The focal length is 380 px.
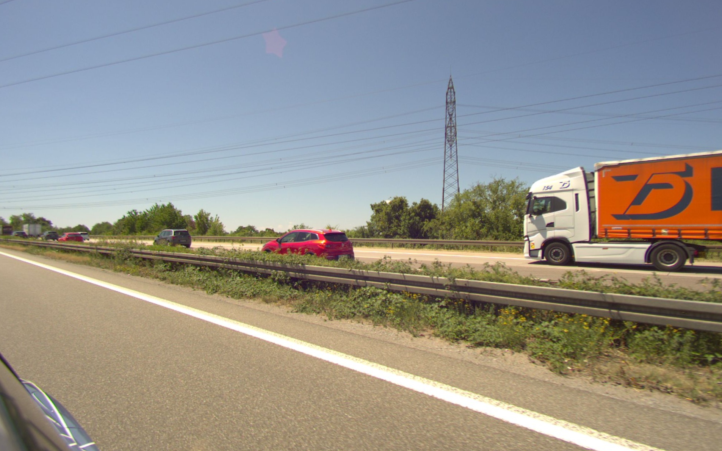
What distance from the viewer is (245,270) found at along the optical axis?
395 inches

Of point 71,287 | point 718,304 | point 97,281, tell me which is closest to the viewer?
point 718,304

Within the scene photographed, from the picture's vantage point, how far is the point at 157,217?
77.9m

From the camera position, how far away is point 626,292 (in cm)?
450

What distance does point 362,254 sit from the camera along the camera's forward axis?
1222cm

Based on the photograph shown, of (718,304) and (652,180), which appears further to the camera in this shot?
(652,180)

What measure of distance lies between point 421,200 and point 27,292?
2766 cm

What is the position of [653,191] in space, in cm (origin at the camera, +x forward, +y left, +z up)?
(1480, -1135, 130)

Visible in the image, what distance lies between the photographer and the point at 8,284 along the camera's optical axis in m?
10.5

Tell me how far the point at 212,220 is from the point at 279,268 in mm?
56208

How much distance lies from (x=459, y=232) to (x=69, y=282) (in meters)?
24.5

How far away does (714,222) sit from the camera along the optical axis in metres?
12.7

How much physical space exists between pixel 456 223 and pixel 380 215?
7.21 meters

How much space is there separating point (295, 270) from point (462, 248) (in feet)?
64.8

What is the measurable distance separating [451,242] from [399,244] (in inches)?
568

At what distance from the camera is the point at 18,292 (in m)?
9.07

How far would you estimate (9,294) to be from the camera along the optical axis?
8.90 m

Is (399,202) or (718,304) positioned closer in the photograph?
(718,304)

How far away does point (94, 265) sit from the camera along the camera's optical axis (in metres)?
16.7

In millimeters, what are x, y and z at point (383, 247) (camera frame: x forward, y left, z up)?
(12104, -717, -687)

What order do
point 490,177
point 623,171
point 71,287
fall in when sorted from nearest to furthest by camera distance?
point 71,287
point 623,171
point 490,177

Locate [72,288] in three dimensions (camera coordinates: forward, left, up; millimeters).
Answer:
(9699, 7467, -1598)

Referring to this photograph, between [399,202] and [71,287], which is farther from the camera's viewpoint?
[399,202]
